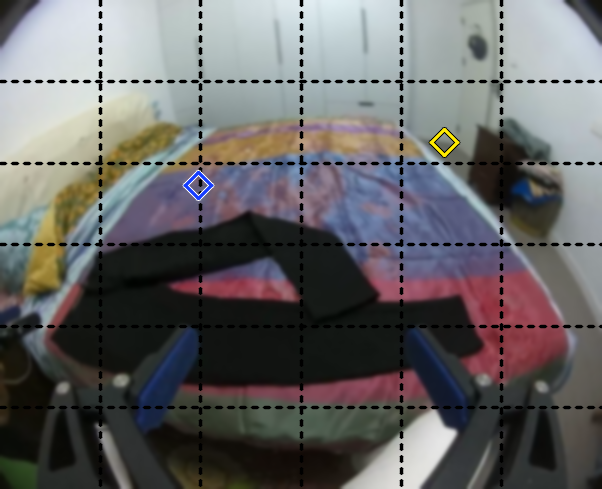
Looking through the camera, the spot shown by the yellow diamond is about 2.56 meters away.
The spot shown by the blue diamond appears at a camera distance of 0.87 meters.
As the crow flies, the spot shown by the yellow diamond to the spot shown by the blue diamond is 3.01 meters.
